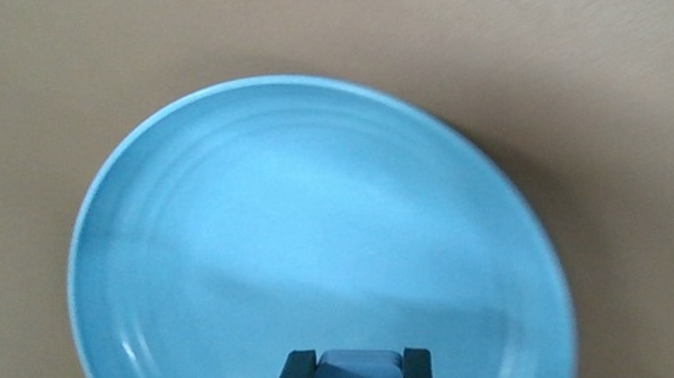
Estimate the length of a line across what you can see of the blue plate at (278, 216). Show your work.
Real span ~ 18.5 cm
Edges: (70, 264), (554, 255)
Span in pixels = sqrt((554 - 70)**2 + (264 - 255)**2) = 484 px
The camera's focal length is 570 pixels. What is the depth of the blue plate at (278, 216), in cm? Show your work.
Depth = focal length * real span / span in pixels = 570 * 18.5 / 484 = 21.8 cm
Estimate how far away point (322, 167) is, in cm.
21.7
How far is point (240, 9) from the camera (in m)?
0.22
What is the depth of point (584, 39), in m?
0.20
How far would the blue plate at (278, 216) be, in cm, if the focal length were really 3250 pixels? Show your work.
Depth = focal length * real span / span in pixels = 3250 * 18.5 / 484 = 124.2 cm
